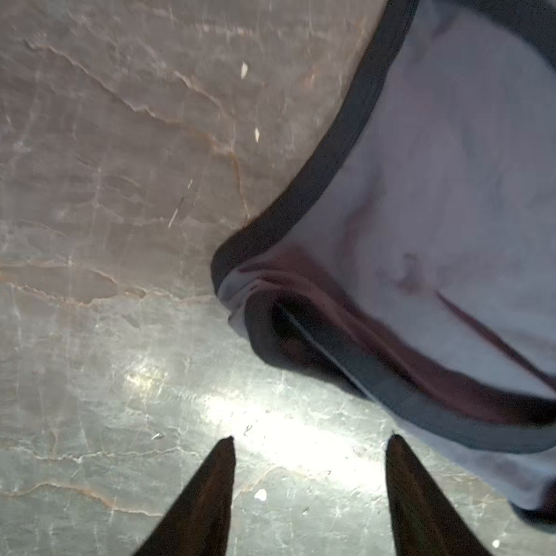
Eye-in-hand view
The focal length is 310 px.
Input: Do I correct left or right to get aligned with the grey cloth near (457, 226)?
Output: right
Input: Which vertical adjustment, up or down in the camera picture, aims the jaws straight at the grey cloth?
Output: up
